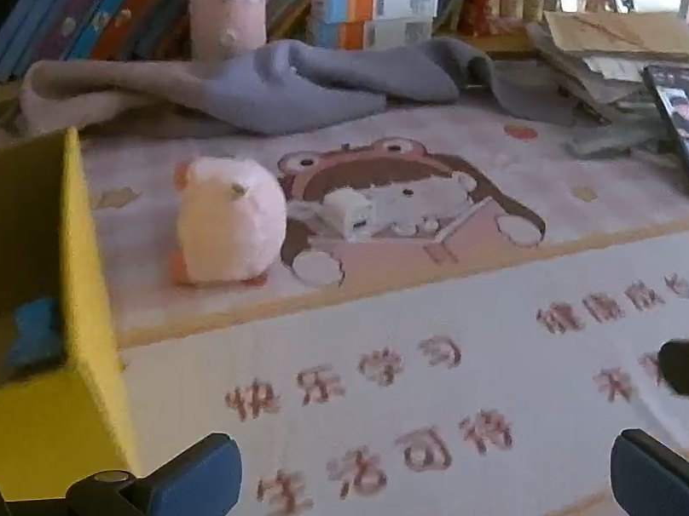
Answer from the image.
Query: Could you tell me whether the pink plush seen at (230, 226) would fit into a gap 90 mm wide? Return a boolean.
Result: True
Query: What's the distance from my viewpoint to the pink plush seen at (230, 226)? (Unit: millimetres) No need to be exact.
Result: Around 375 mm.
